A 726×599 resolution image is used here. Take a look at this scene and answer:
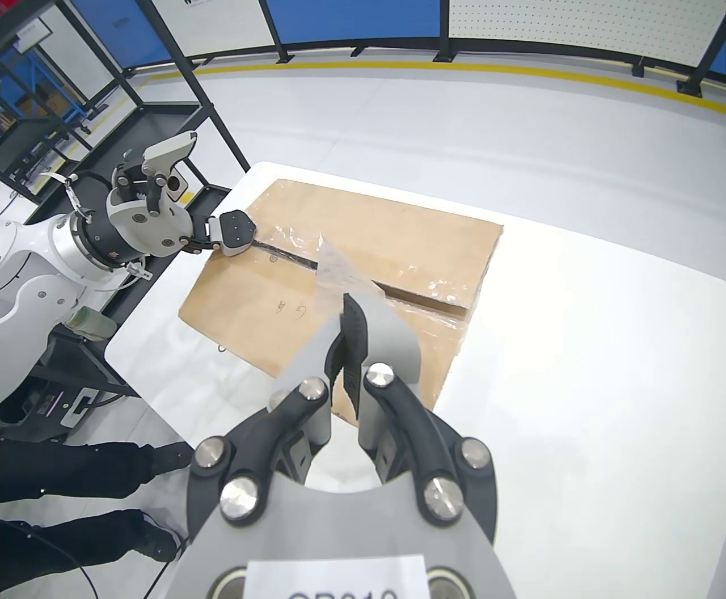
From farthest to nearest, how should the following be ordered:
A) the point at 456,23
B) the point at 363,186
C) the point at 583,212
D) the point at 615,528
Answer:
the point at 456,23
the point at 583,212
the point at 363,186
the point at 615,528

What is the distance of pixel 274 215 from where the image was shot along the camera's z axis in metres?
0.349

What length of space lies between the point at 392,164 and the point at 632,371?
143.5 cm

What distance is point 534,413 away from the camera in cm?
34.4

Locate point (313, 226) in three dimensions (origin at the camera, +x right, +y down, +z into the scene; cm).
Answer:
(-4.9, -8.9, 32.9)

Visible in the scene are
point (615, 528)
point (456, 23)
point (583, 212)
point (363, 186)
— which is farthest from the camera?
point (456, 23)

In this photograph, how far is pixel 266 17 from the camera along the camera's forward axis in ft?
6.719

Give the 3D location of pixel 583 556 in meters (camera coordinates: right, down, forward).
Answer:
(0.255, 0.279, 0.274)

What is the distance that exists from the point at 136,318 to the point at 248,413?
1.172 ft

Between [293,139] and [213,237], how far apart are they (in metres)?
1.784

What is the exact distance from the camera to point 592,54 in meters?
1.431

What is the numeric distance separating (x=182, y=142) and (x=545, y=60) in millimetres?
2467

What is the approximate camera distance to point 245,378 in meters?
0.446

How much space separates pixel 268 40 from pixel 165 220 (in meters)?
3.036

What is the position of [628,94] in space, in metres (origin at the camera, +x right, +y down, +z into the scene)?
(1.591, -1.208, 1.372)

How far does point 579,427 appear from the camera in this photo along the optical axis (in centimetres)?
32.7

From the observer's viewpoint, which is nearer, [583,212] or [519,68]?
[583,212]

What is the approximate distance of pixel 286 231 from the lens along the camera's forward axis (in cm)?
33.3

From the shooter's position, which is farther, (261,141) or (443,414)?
(261,141)

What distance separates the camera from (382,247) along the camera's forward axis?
0.299 meters

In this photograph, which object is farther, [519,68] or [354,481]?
[519,68]

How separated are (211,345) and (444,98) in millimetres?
1983

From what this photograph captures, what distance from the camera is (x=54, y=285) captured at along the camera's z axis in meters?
0.252
